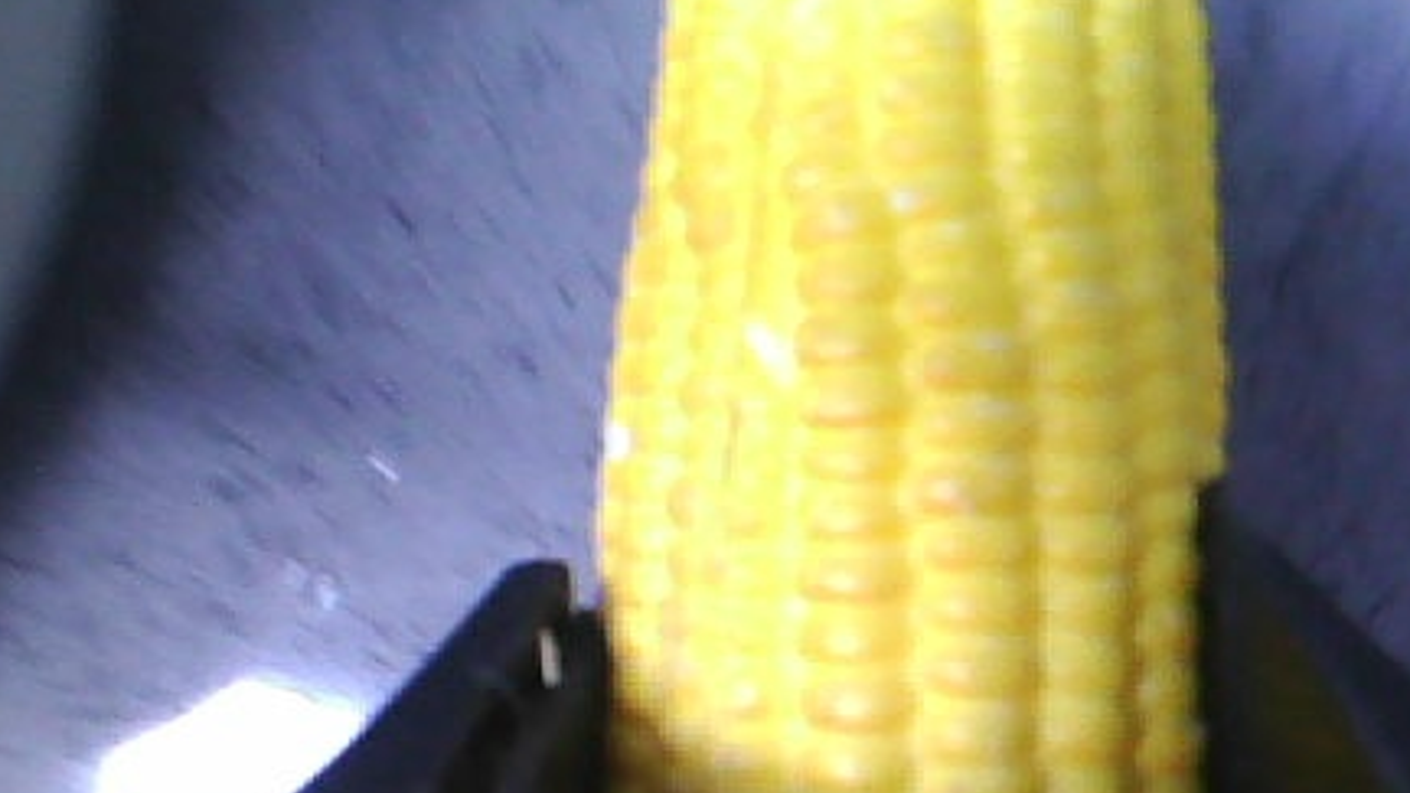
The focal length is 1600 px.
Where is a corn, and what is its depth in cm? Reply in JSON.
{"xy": [912, 432], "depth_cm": 9.5}
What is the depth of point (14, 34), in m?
0.187
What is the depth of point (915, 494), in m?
0.094
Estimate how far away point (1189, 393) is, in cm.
10.5
